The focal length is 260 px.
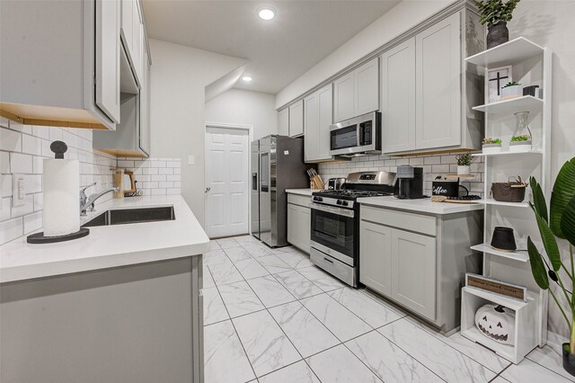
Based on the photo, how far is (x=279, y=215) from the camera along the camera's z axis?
13.1 ft

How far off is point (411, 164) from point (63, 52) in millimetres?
2807

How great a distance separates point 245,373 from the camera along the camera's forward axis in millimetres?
1499

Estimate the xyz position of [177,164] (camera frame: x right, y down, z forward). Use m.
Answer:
(-1.40, -0.35, 3.24)

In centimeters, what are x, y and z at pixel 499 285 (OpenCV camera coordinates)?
(143, 63, 173)

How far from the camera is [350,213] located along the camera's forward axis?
2.50 metres

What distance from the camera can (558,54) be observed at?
1.67 metres

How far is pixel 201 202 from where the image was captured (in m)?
3.39

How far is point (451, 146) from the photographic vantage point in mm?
2059

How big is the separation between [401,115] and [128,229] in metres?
2.42

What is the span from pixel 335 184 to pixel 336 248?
3.77ft

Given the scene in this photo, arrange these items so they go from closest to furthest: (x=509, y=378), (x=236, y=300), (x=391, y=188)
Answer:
(x=509, y=378) → (x=236, y=300) → (x=391, y=188)

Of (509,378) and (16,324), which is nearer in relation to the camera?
(16,324)

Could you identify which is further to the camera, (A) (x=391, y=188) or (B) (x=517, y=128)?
(A) (x=391, y=188)

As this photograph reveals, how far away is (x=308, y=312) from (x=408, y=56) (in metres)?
2.47

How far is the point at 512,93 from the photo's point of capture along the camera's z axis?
5.60ft

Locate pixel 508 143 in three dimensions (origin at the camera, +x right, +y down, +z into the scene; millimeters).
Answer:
(1598, -347, 1844)

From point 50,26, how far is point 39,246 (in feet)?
2.19

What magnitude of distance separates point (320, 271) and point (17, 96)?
9.42 feet

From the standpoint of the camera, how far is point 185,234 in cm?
101

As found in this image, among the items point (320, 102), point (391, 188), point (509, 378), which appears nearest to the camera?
point (509, 378)

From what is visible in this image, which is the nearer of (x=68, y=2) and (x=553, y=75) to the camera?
(x=68, y=2)

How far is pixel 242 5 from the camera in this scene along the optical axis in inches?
97.7
